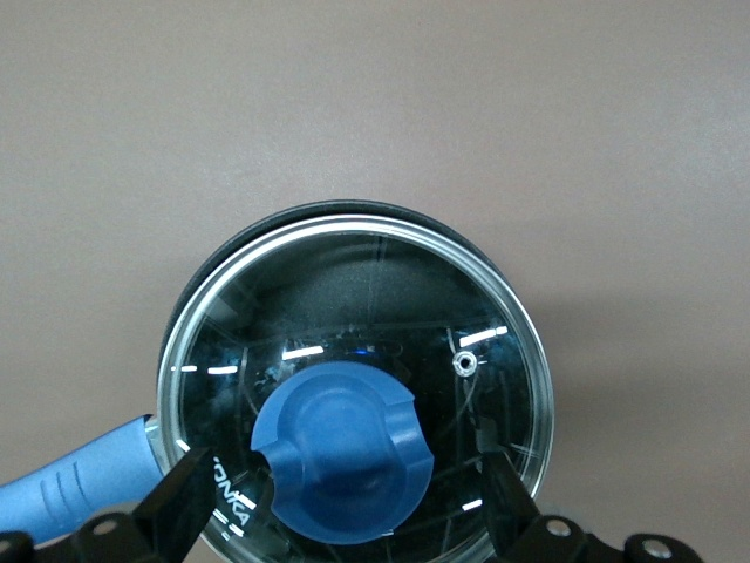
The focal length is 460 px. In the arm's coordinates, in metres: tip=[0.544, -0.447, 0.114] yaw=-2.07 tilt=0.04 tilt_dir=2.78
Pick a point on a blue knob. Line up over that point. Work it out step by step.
Blue knob: at (336, 433)
Where the gripper would land: (350, 458)
Error right in the picture ~ -0.003 m
Error up in the picture ~ 0.012 m
Picture right, in the arm's axes = (cos(yaw), sin(yaw)) = (cos(-2.07), sin(-2.07)) = (-0.479, -0.878)
Picture up, in the arm's axes = (-sin(yaw), cos(yaw)) = (0.878, -0.479)
Move = error right * picture right + error up * picture up = -0.003 * (-0.479, -0.878) + 0.012 * (0.878, -0.479) = (0.012, -0.003) m
Target = tip + move = (0.544, -0.447) + (0.012, -0.003) = (0.556, -0.450) m
Distance to move = sqrt(0.012**2 + (-0.003)**2) = 0.012 m
Lined up before moving (within 0.02 m)? 0.012 < 0.02, so yes
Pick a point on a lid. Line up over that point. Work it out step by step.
Lid: at (342, 313)
Where the gripper would land: (350, 458)
Error right in the picture ~ -0.004 m
Error up in the picture ~ 0.045 m
Picture right, in the arm's axes = (cos(yaw), sin(yaw)) = (cos(-2.07), sin(-2.07)) = (-0.479, -0.878)
Picture up, in the arm's axes = (-sin(yaw), cos(yaw)) = (0.878, -0.479)
Move = error right * picture right + error up * picture up = -0.004 * (-0.479, -0.878) + 0.045 * (0.878, -0.479) = (0.041, -0.018) m
Target = tip + move = (0.544, -0.447) + (0.041, -0.018) = (0.585, -0.465) m
Distance to move = sqrt(0.041**2 + (-0.018)**2) = 0.045 m
Lined up before moving (within 0.02 m)? 0.045 >= 0.02, so no
